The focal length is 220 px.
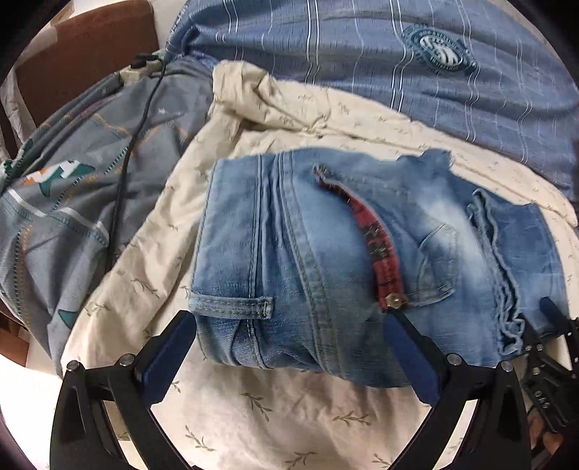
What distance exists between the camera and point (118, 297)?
128 mm

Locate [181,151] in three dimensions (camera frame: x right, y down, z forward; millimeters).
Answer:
(-128, -115, 223)

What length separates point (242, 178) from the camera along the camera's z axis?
0.544 feet

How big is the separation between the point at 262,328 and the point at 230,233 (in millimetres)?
66

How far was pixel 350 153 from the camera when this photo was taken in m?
0.183

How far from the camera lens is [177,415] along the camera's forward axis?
11.2 centimetres

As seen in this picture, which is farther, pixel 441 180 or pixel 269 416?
pixel 441 180

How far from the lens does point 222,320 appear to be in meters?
0.116

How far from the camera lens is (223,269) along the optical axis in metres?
0.131

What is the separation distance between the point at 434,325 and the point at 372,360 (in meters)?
0.052

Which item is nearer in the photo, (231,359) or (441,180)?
(231,359)

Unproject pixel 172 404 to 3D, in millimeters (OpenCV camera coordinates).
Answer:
(-86, 115, 117)

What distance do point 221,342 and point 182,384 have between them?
0.063 m

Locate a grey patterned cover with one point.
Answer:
(72, 188)

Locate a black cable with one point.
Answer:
(122, 180)

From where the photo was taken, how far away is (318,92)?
1.015 feet

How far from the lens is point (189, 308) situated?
0.382 ft

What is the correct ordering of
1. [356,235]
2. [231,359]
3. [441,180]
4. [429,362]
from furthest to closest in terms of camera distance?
[441,180] → [356,235] → [231,359] → [429,362]

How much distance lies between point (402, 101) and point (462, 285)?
0.328 m
